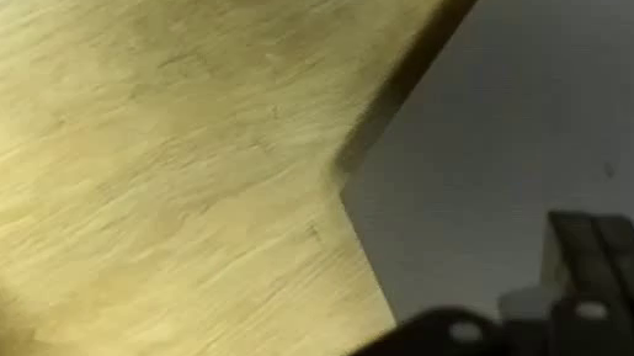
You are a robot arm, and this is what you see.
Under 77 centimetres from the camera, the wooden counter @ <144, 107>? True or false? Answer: true
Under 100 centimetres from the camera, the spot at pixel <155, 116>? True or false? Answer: true
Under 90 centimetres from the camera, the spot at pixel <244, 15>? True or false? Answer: true
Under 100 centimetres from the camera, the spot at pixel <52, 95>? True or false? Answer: true
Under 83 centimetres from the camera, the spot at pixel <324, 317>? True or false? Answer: true
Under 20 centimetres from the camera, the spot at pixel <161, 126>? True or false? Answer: false
